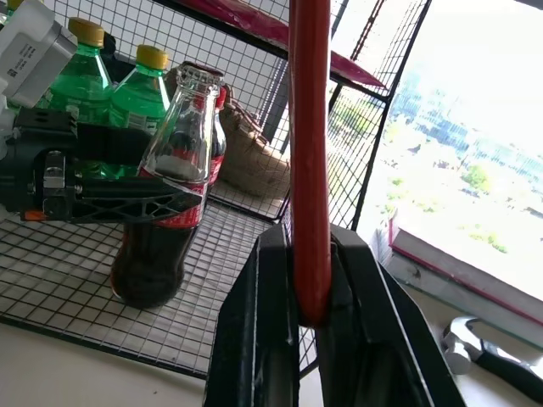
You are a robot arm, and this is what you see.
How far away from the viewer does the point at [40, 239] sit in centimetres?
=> 26.5
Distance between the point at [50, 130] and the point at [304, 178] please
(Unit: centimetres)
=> 17.1
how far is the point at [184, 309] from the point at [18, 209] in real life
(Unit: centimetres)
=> 14.2
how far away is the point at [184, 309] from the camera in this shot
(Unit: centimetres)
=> 26.7
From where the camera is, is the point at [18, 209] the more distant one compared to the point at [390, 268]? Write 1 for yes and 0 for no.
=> 0
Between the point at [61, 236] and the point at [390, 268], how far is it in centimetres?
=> 38.7
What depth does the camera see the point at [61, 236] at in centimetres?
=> 27.6
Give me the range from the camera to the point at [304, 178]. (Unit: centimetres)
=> 6.3
